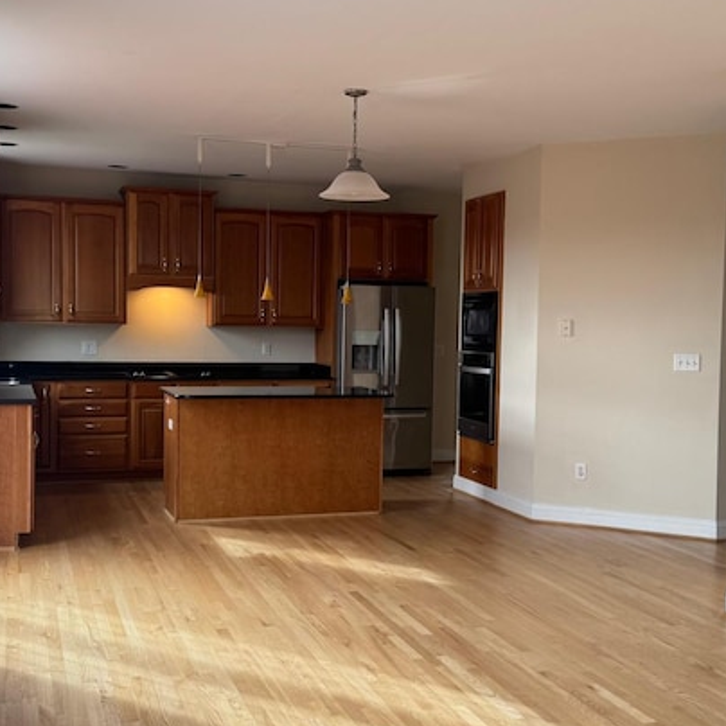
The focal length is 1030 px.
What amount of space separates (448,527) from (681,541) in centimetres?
145

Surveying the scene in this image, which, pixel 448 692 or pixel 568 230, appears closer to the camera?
pixel 448 692

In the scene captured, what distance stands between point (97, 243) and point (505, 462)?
3733mm

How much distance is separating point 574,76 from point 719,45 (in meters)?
0.75

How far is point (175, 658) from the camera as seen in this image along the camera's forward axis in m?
3.98

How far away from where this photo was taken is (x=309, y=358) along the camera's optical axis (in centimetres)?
942

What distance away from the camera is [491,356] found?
7494 millimetres

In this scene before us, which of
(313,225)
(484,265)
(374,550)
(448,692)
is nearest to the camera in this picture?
(448,692)

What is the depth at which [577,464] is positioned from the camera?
6.79 m

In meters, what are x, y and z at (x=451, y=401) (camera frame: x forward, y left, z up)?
(9.69, -0.84, -0.36)

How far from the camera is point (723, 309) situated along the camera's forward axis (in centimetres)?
640

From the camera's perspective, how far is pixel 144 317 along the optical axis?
29.2ft

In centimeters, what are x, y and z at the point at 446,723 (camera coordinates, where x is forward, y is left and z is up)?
(339, -28, -119)

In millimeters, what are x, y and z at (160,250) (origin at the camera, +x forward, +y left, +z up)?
(8469, 1660, 922)

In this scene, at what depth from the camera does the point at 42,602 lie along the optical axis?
15.5ft

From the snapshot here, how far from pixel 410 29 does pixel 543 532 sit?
3.49 m

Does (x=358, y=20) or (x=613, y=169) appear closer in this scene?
(x=358, y=20)

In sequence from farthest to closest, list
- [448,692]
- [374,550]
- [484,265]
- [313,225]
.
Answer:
[313,225], [484,265], [374,550], [448,692]

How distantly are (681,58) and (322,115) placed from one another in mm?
2222

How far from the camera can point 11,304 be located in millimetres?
8148

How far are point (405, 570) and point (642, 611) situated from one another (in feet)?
4.20

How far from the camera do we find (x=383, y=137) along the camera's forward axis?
6.74 metres

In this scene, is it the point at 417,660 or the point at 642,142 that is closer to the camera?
the point at 417,660
